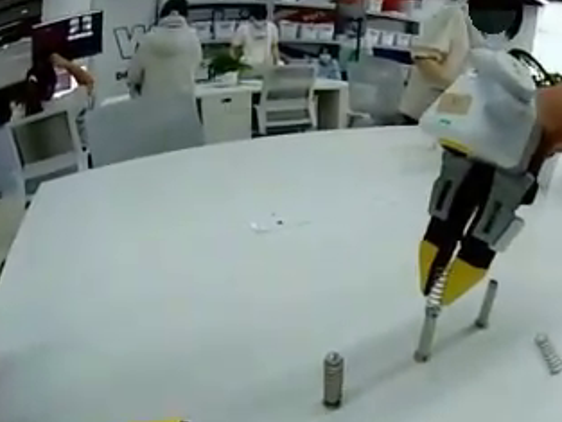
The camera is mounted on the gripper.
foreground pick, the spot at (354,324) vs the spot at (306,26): the spot at (354,324)
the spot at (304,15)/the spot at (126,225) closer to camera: the spot at (126,225)
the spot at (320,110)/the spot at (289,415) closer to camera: the spot at (289,415)
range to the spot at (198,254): 54.0 cm
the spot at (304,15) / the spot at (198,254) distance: 567.5 cm
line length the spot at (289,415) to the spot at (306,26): 588.4 cm
